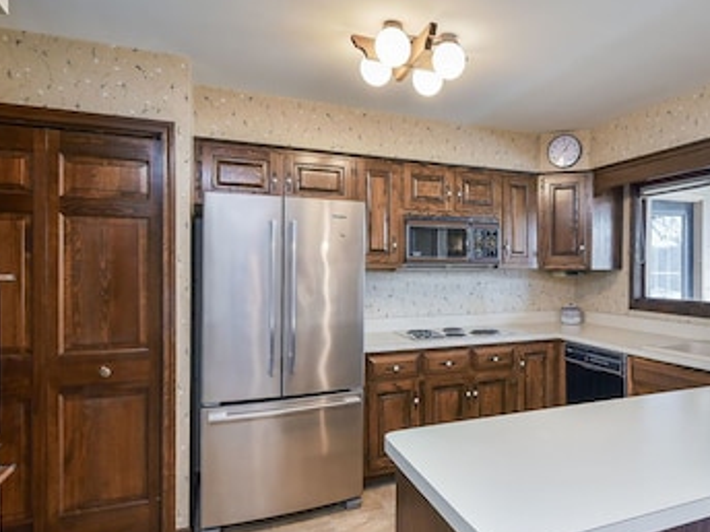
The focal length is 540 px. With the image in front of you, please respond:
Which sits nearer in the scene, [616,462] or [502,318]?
[616,462]

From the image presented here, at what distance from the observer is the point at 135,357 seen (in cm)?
295

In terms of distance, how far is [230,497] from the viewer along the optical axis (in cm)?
301

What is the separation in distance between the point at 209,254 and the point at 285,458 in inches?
46.7

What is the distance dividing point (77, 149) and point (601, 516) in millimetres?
2815

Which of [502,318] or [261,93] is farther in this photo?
[502,318]

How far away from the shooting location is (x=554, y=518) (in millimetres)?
941

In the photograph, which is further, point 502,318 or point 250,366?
point 502,318

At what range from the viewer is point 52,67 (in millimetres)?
2886

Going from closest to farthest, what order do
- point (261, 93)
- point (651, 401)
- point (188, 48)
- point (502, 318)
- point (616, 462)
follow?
1. point (616, 462)
2. point (651, 401)
3. point (188, 48)
4. point (261, 93)
5. point (502, 318)

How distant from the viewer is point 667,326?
137 inches

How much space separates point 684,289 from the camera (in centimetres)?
352

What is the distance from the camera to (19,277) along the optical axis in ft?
9.24

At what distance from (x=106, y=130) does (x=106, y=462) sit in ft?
5.34

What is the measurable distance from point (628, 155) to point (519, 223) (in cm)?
95

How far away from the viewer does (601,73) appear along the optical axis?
281cm

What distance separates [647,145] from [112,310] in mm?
3350

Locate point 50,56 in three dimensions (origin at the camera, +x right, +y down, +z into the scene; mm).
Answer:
(-1377, -985, 2891)

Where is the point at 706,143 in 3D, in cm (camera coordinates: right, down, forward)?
(213, -75, 288)

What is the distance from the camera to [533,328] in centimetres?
414

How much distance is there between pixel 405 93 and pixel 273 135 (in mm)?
899

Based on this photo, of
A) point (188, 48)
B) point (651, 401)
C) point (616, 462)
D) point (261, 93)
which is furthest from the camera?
point (261, 93)

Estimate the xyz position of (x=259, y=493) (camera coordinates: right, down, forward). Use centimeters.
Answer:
(-48, 124, 304)
